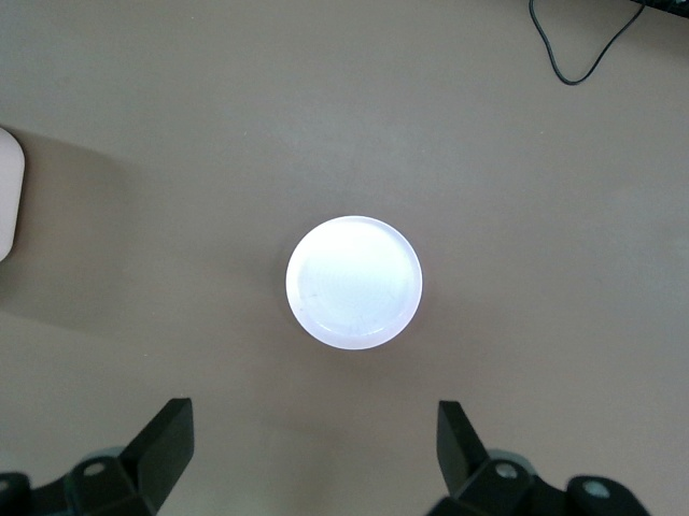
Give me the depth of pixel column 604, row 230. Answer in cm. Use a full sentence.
From where the picture was taken, pixel column 604, row 230 is about 57.0 centimetres away.
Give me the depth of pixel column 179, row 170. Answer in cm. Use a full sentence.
From where the picture was taken, pixel column 179, row 170 is about 57.0 centimetres away.
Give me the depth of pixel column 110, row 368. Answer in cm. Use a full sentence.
From where the picture was taken, pixel column 110, row 368 is about 60.6 centimetres away.
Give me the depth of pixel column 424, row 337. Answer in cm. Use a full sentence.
From where the picture was taken, pixel column 424, row 337 is about 59.3 centimetres away.
